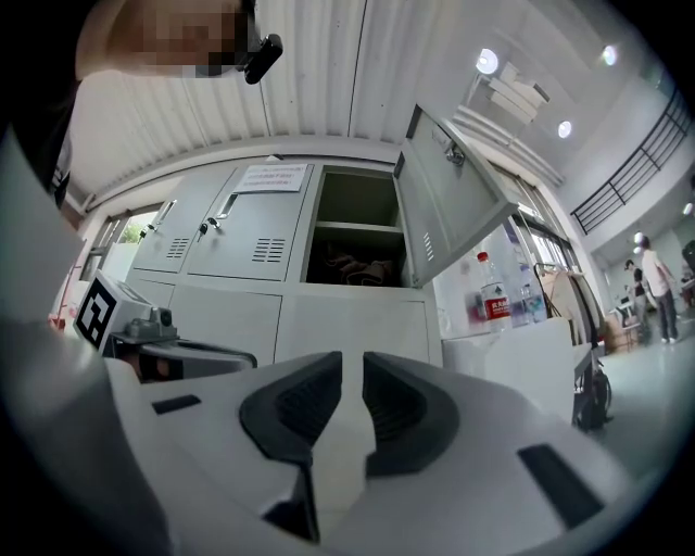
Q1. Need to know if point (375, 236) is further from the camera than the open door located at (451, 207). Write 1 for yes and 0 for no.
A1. 1

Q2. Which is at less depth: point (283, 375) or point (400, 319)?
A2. Point (283, 375).

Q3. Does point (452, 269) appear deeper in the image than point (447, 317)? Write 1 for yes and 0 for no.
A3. 1

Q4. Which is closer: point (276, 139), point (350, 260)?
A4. Point (350, 260).

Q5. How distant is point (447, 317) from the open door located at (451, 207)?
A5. Approximately 30.0 cm.

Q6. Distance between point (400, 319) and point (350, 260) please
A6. Approximately 21.1 cm.

